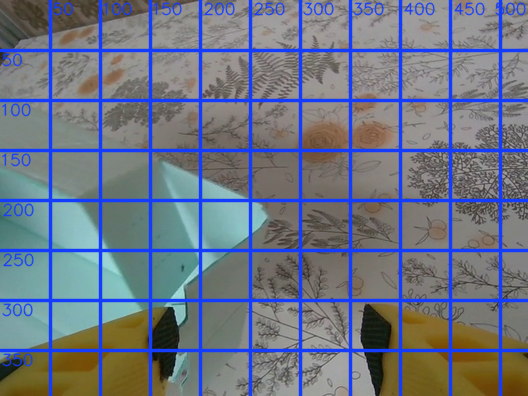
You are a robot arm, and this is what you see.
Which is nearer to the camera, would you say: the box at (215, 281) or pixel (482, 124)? Of the box at (215, 281) and pixel (482, 124), the shallower in depth is the box at (215, 281).
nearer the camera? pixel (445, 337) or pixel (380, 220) Between pixel (445, 337) and pixel (380, 220), the one that comes first in depth is pixel (445, 337).
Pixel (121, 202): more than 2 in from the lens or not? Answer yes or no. yes
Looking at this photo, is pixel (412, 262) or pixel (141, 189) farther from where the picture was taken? Looking at pixel (412, 262) and pixel (141, 189), the one further back is pixel (412, 262).
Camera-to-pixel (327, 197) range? The depth of pixel (327, 197) is 10.3 in.
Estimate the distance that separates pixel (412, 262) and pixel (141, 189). The vector from pixel (412, 262) to pixel (141, 189) has a length of 7.2 in.
